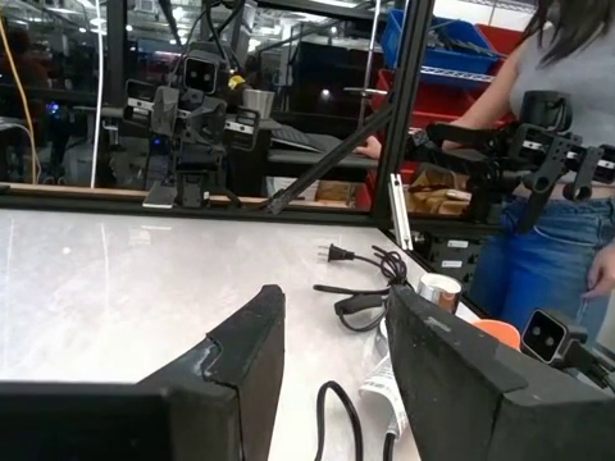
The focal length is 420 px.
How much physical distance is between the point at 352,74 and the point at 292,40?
50.5 centimetres

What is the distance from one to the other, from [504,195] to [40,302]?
0.812 m

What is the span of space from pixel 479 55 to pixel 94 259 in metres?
2.325

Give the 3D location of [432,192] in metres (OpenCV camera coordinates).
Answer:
(0.430, -0.131, 1.461)

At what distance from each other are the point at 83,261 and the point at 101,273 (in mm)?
46

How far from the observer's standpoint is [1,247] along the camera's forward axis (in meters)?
0.531

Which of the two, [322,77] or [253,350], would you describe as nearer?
[253,350]

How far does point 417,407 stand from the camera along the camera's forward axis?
8.4cm

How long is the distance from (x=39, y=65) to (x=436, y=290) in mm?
3175

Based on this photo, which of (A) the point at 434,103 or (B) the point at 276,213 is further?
(A) the point at 434,103

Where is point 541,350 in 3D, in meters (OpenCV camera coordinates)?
(0.239, 0.123, 0.434)

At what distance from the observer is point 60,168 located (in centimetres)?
273.8

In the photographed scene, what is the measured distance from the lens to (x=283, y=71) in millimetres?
2992

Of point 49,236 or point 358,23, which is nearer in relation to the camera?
point 49,236

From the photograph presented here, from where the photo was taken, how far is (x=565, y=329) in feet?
1.375

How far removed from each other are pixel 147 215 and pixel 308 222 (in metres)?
0.293

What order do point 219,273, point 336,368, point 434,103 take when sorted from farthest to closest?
point 434,103 > point 219,273 > point 336,368

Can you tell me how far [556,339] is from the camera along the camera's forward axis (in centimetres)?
42.4

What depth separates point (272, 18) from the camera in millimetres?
2996

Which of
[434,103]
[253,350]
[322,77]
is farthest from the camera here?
[322,77]

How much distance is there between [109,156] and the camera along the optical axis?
1.018 meters

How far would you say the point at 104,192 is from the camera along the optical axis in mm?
762

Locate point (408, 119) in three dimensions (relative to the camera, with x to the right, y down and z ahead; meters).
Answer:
(0.187, -0.207, 0.788)
